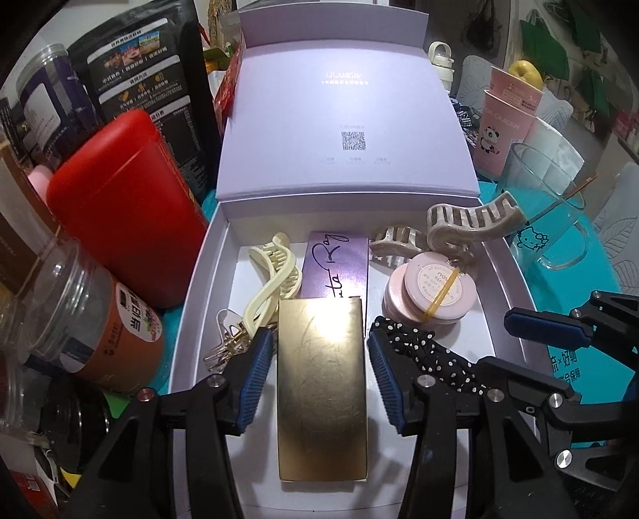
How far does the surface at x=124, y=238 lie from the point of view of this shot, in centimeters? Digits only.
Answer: 12.2
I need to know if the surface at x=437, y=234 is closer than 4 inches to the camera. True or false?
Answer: false
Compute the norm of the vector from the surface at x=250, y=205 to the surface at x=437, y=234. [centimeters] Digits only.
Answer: 14.0
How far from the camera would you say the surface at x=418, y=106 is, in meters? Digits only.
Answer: 0.180
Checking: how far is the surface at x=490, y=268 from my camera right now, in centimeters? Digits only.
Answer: 16.3
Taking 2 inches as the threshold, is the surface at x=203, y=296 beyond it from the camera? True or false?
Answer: true
